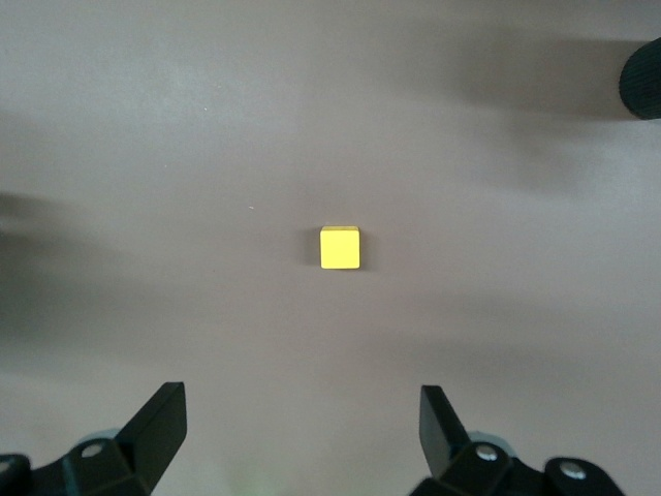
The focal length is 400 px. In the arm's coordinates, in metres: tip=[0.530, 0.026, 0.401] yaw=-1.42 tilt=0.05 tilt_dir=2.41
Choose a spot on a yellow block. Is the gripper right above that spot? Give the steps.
Yellow block: at (341, 240)
Where the gripper would land: (333, 254)
Error right in the image: about 0.011 m
Error up in the image: about 0.019 m
Image right, in the arm's axes = (cos(yaw), sin(yaw)) = (cos(-1.42), sin(-1.42)) = (0.150, -0.989)
Image up, in the arm's axes = (-sin(yaw), cos(yaw)) = (0.989, 0.150)
Move = error right * image right + error up * image up = 0.011 * (0.150, -0.989) + 0.019 * (0.989, 0.150) = (0.020, -0.008) m
Target = tip + move = (0.530, 0.026) + (0.020, -0.008) = (0.550, 0.018) m
Distance to move = sqrt(0.020^2 + (-0.008)^2) = 0.022 m
Lined up (within 0.02 m)? 0.022 >= 0.02, so no
